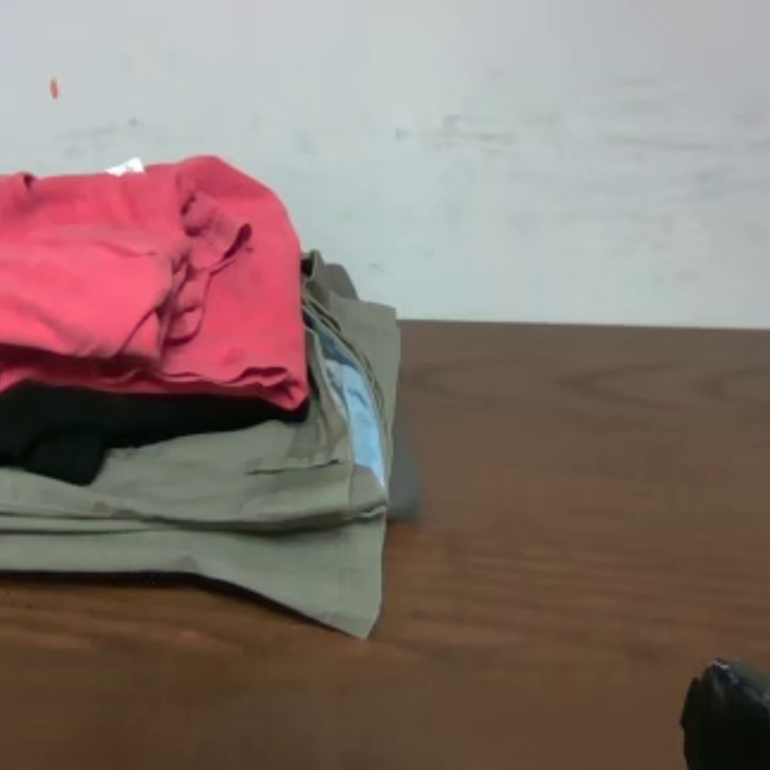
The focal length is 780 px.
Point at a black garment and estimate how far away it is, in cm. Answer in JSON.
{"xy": [46, 430], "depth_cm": 33.4}
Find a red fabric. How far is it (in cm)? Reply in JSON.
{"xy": [106, 282], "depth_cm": 33.4}
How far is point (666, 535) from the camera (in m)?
0.391
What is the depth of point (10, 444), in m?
0.330
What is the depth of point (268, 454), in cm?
35.6
